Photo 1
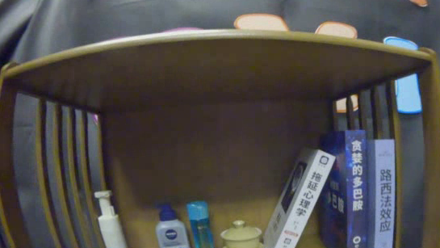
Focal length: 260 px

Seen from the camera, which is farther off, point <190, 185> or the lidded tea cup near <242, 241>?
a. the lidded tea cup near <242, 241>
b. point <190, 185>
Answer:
b.
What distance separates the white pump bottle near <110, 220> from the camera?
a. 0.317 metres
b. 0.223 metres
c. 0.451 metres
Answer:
c.
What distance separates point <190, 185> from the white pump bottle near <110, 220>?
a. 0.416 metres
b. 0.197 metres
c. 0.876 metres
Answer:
b.
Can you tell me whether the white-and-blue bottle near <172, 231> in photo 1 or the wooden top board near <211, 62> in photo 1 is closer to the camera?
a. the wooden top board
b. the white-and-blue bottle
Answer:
a.
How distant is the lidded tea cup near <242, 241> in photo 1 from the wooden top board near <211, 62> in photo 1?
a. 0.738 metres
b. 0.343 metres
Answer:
b.
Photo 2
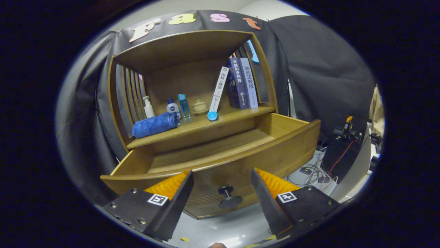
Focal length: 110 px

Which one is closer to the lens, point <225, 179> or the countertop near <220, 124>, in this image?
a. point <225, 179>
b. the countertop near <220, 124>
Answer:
a.
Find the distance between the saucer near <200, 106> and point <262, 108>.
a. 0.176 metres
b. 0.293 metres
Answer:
b.
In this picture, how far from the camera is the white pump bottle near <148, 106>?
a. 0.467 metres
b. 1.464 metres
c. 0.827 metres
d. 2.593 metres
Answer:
a.
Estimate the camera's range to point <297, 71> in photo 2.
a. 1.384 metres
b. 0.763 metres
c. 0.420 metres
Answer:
b.
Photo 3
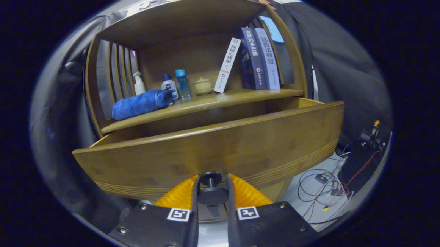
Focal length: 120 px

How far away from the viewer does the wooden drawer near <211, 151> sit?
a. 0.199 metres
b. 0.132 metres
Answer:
b.
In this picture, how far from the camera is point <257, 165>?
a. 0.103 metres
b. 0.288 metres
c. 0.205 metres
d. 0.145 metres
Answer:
d.
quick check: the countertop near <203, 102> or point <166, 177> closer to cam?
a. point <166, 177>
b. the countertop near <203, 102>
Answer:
a.
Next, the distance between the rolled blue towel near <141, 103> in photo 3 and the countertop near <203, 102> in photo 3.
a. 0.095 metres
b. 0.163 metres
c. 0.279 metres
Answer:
b.
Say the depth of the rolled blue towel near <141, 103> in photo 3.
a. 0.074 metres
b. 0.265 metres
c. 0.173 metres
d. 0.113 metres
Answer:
b.
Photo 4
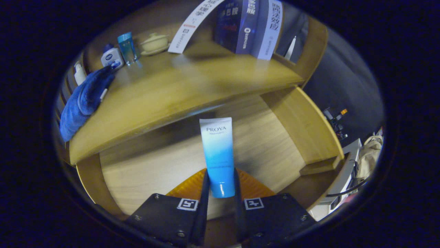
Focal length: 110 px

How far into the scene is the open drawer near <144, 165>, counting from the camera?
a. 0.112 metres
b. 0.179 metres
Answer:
b.
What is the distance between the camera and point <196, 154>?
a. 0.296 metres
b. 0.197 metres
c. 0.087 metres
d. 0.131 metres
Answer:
b.
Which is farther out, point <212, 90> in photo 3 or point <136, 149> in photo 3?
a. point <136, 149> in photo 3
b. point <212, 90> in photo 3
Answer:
b.
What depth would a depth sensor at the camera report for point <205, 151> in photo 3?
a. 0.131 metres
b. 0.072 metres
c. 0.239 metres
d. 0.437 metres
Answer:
a.
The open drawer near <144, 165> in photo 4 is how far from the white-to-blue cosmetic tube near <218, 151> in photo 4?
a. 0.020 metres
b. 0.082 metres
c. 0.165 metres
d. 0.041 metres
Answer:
c.
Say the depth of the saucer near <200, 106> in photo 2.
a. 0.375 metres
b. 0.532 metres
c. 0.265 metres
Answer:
b.
